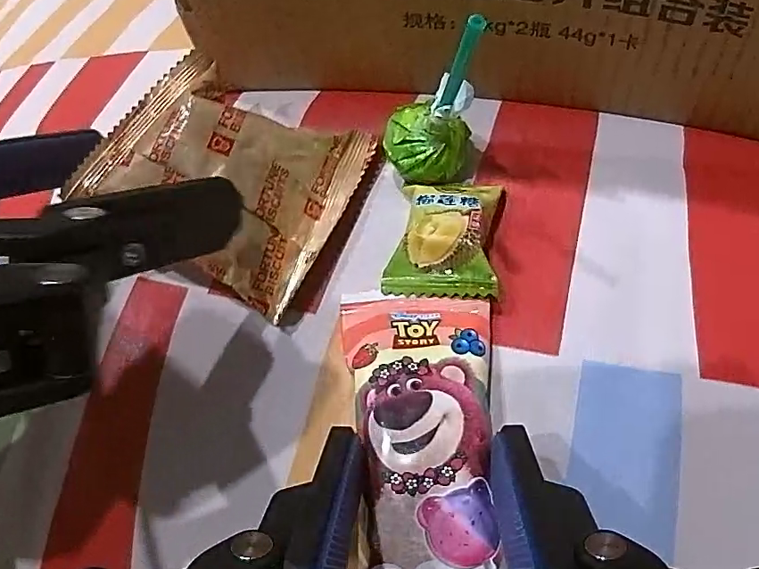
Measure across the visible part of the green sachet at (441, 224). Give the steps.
Physical size: about 3.1 cm
Opposite edges: (439, 294), (443, 186)
Apparent size = sqrt((443 - 439)^2 + (294 - 186)^2) = 108 px
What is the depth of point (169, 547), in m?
0.13
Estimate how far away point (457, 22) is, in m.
0.15
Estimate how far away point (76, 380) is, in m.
0.08
